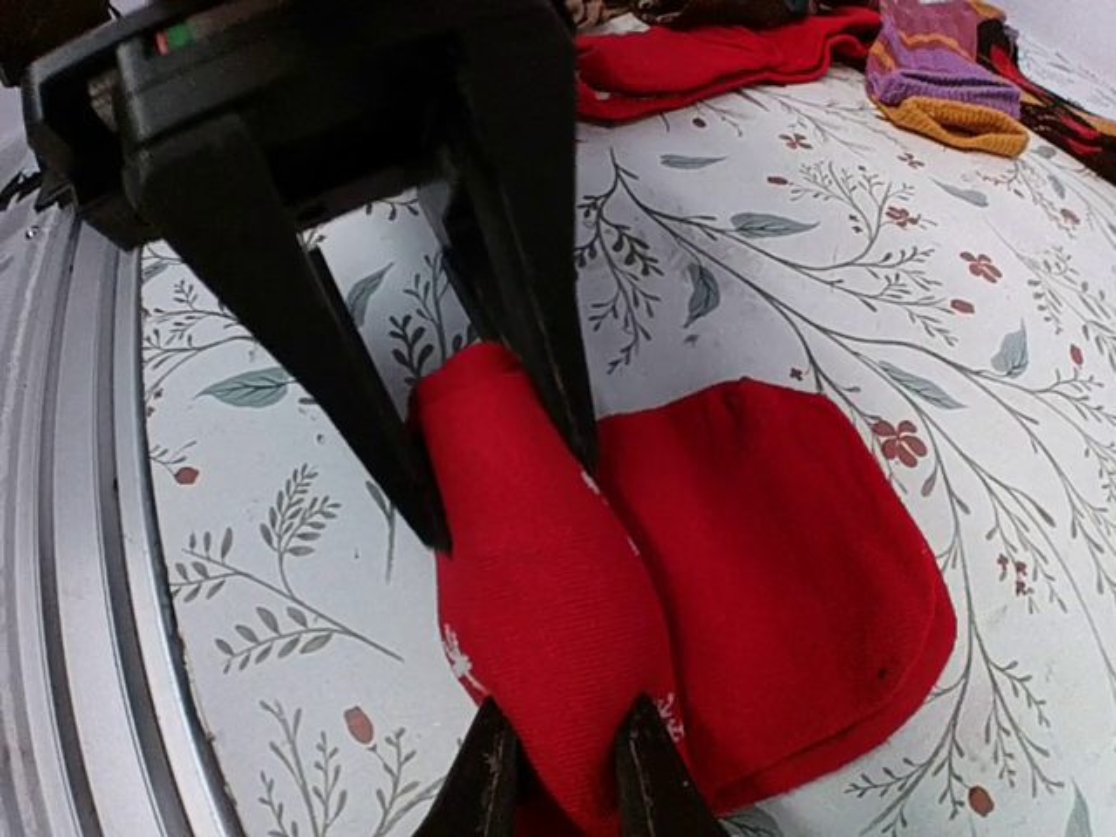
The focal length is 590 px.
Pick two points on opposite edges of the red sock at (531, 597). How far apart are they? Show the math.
Physical span: about 3.5 cm
Edges: (447, 651), (628, 537)
Span in the image = sqrt((628 - 447)^2 + (651 - 537)^2) = 214 px
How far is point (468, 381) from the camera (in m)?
0.10
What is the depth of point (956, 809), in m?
0.09
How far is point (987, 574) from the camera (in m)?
0.12
